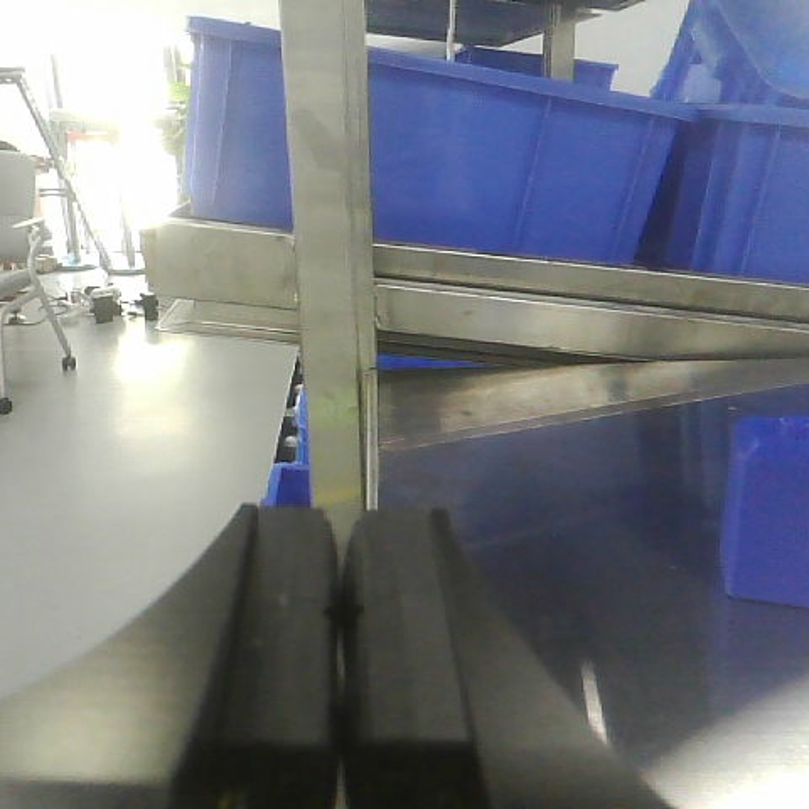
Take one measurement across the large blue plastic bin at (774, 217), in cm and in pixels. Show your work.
Real span ~ 14.8 cm
Edge pixels: (768, 278), (785, 108)
Apparent span = sqrt((785 - 768)**2 + (278 - 108)**2) = 171 px
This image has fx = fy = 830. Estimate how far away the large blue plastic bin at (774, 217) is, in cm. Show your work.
Distance from the camera = focal length * real span / apparent span = 830 * 14.8 / 171 = 71.8 cm
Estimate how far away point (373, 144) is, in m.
0.76
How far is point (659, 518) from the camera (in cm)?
44.4
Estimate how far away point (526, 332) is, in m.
0.71
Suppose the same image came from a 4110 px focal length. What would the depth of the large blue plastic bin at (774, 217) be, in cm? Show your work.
Distance from the camera = focal length * real span / apparent span = 4110 * 14.8 / 171 = 355.7 cm
